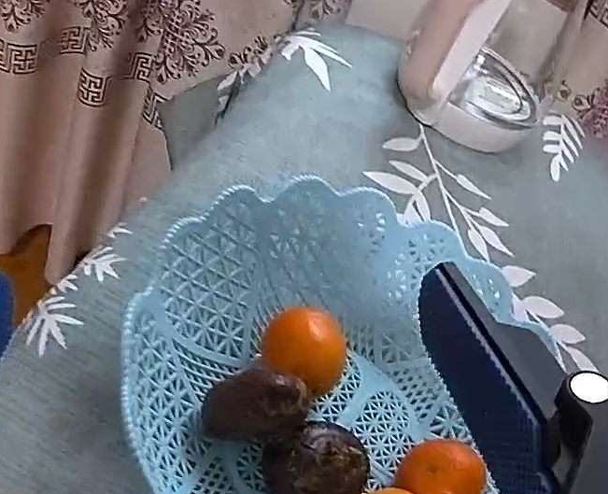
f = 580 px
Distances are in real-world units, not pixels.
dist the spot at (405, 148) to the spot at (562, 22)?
7.3 in
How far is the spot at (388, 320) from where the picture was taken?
11.8 in
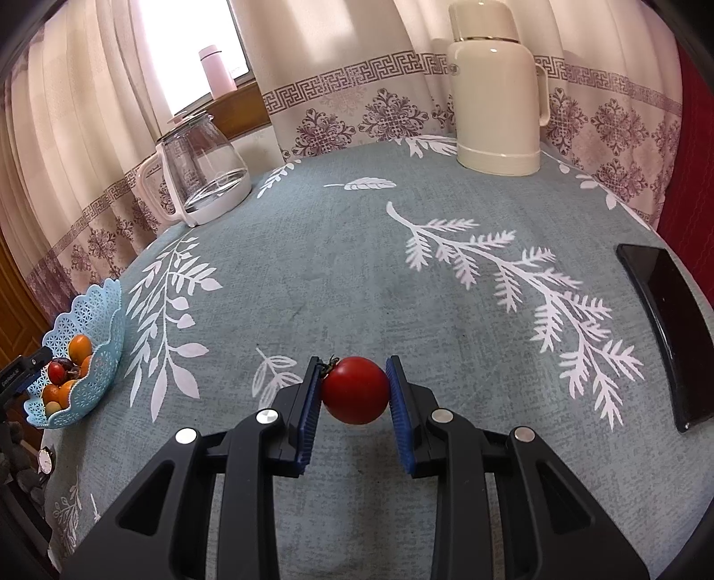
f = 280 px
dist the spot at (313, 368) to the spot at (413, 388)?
1.5 in
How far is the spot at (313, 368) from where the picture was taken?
4.1 in
